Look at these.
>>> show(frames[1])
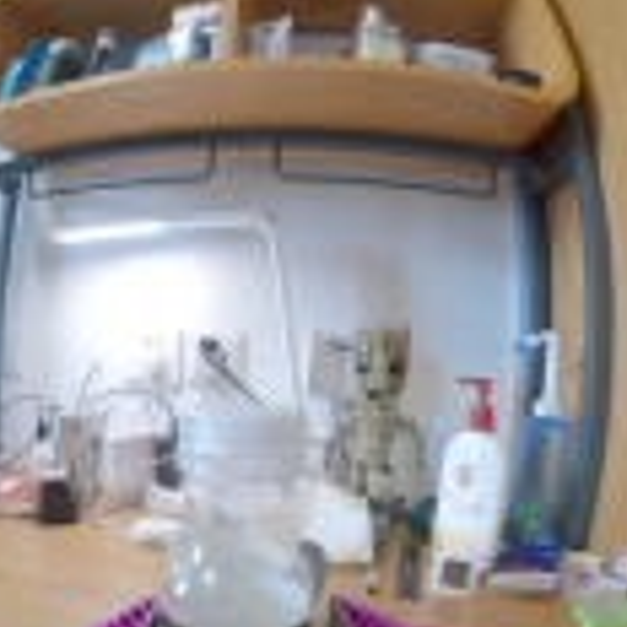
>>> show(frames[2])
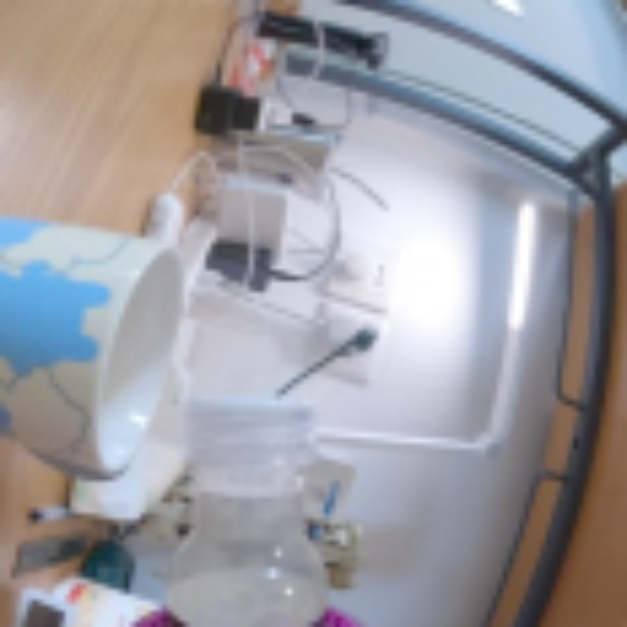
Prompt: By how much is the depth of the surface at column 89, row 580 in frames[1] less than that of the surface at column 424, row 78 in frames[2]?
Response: 36.2 cm

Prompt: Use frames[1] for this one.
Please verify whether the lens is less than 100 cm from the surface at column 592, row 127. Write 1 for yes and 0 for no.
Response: 1

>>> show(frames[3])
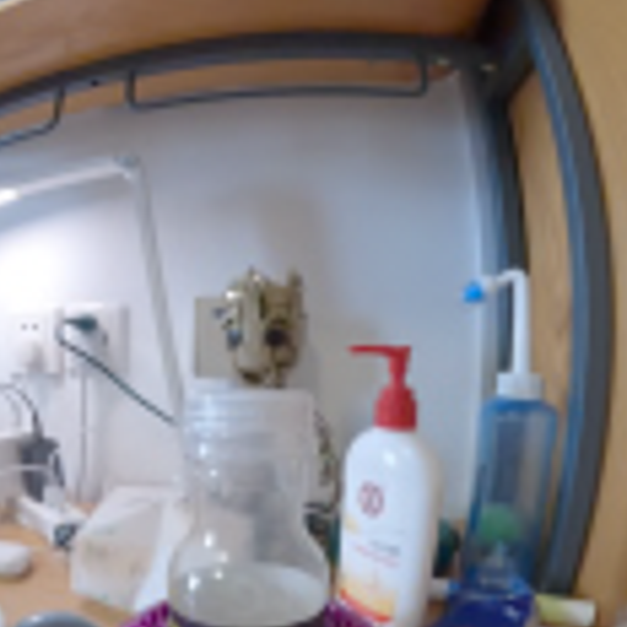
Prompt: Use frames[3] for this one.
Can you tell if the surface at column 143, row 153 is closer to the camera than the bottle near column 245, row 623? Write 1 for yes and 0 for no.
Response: 0

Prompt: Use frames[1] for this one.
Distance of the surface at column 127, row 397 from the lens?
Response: about 68.7 cm

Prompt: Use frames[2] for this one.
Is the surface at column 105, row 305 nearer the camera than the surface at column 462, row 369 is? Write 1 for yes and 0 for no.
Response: 1

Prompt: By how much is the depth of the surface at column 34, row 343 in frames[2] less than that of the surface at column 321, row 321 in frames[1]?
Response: 58.7 cm

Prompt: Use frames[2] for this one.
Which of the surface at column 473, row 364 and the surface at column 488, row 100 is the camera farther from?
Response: the surface at column 488, row 100

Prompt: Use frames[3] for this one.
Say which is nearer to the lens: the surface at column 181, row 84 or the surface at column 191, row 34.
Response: the surface at column 191, row 34

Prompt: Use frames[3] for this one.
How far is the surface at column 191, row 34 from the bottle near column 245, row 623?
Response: about 49.7 cm

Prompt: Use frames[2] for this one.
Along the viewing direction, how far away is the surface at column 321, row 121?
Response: about 66.4 cm

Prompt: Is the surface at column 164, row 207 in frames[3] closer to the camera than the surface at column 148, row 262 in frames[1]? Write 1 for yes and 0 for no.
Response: 1

